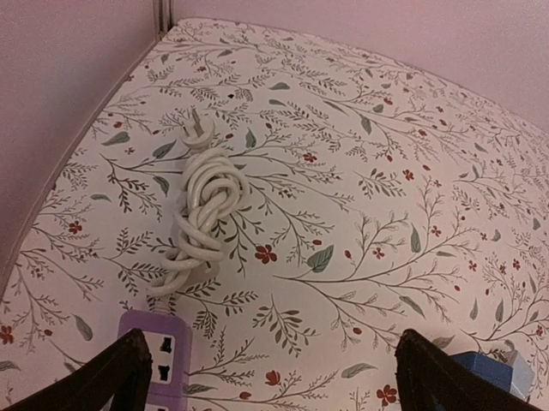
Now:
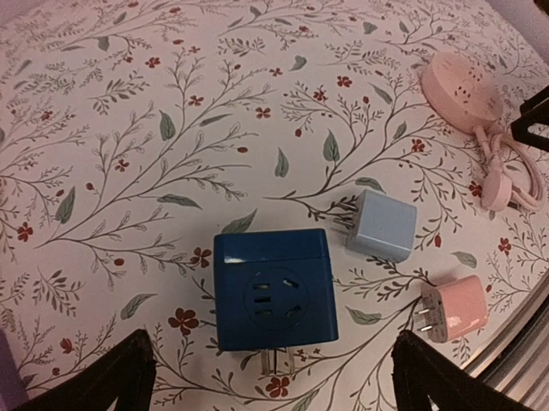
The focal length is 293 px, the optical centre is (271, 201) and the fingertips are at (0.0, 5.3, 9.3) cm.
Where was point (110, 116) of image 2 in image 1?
[373, 202]
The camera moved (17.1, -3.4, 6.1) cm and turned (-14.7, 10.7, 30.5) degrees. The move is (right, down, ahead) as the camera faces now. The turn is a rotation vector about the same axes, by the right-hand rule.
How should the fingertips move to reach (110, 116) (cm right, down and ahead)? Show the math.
Match in image 1: (373, 202)
Lens distortion: too large to triangulate
Depth ≈ 23.7 cm
Right of the camera ≈ -15.0 cm
Down from the camera ≈ -7.9 cm
From the fingertips = (right, down, depth) - fingertips = (-15.0, -7.9, 23.7) - (0.0, 5.3, 9.3) = (-15.0, -13.2, 14.4) cm
Would the fingertips close on that exact spot? no
